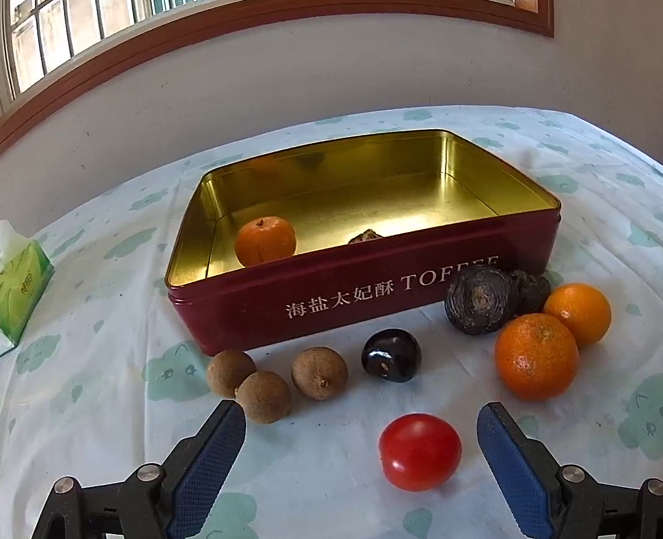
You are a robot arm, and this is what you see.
**How far apart are the point at 341,442 and the point at 281,93 in real space, point to point?
(A) 67 cm (B) 123 cm**
A

**Does the point at 84,306 sit beyond the 11 cm mark from the camera?
(A) No (B) Yes**
B

**Roughly how far is the point at 462,389 from the point at 466,354 in the actual scene?
(A) 2 cm (B) 1 cm**
A

**The point at 417,333 vs the point at 462,389: how much deeper into the scene is the first?
(A) 3 cm (B) 2 cm**
A

**distance from the point at 417,333 to the point at 84,306?
(A) 29 cm (B) 41 cm (C) 14 cm (D) 20 cm**
A

**What depth would a depth sensor at the camera report for the point at 296,66?
(A) 41 cm (B) 60 cm**
B

**Work out how far the point at 281,93 is from the camera's viewpoint.
(A) 129 cm (B) 62 cm**
B

**Which is nearer to us in this shot, the point at 466,354 or the point at 341,442?
(A) the point at 341,442 (B) the point at 466,354**
A

